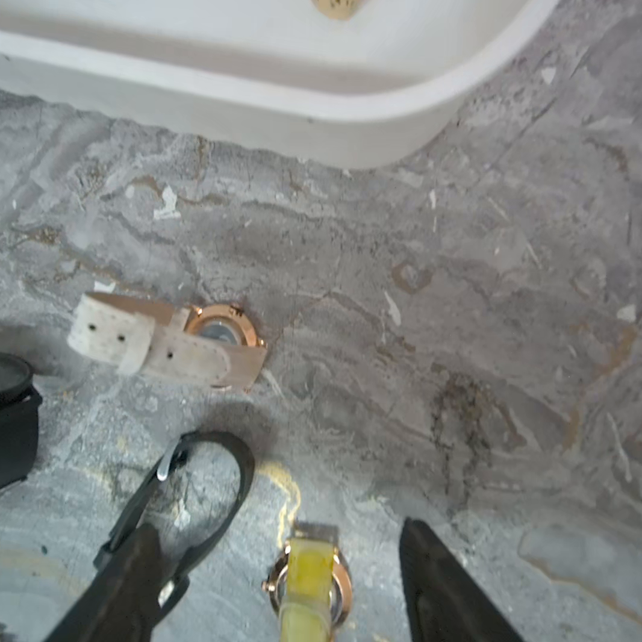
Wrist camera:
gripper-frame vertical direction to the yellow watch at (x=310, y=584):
down
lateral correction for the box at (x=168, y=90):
left
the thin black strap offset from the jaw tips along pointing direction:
5.0 cm
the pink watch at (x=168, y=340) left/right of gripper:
left
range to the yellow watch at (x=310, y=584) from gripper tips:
5.9 cm
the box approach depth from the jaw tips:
5.7 cm
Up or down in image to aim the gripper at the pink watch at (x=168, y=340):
up
